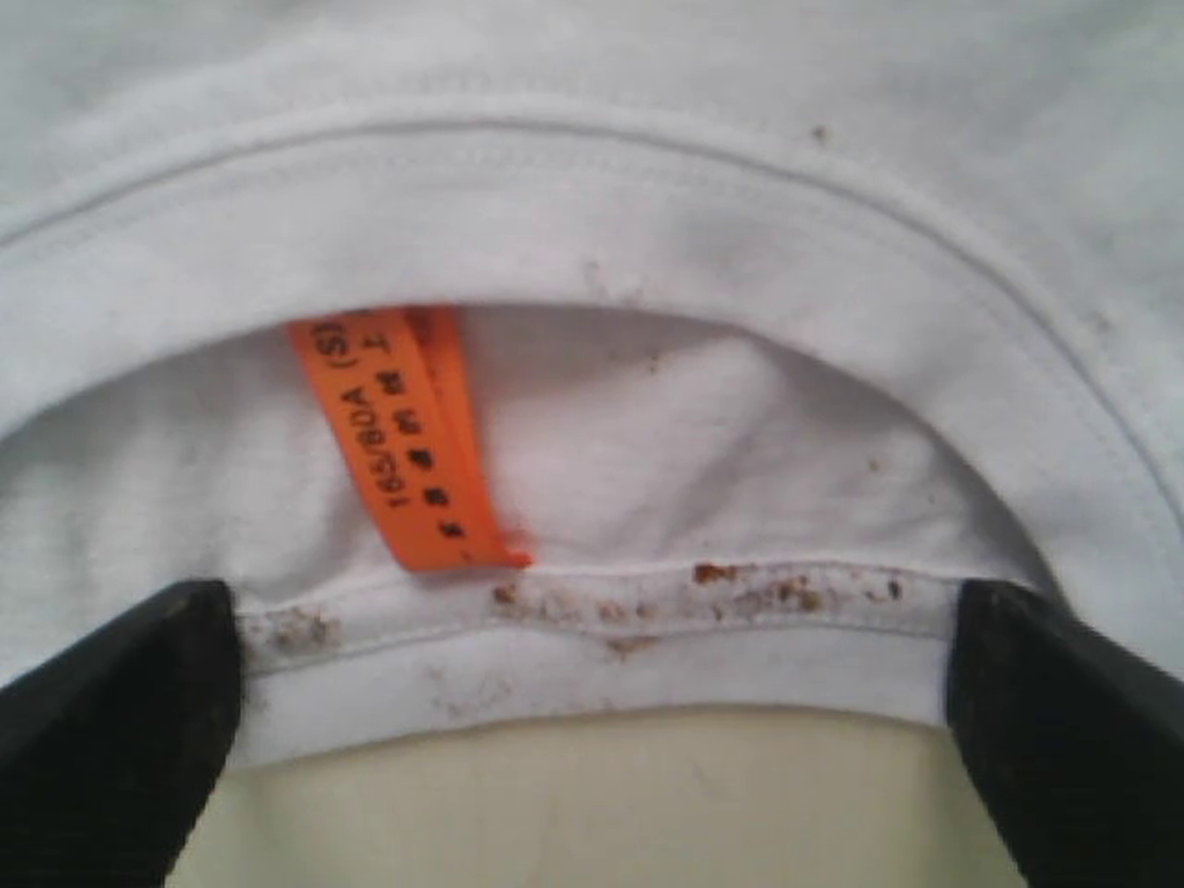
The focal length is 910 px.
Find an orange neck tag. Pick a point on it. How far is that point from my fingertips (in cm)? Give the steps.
Where the fingertips would meet: at (601, 645), depth ≈ 12.0 cm
Orange neck tag: at (417, 444), depth ≈ 10.2 cm
Ahead = object depth - fingertip depth = 10.2 - 12.0 = -1.8 cm
Right of the fingertips ≈ -2.1 cm
Down from the fingertips ≈ -2.7 cm
Straight-line distance = √(ahead² + right² + down²) = √((-1.8)² + (-2.1)² + (-2.7)²) = 3.9 cm
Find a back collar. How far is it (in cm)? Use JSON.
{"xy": [611, 639], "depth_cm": 11.6}
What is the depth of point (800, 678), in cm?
11.8
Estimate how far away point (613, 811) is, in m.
0.132
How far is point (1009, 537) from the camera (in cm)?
11.2
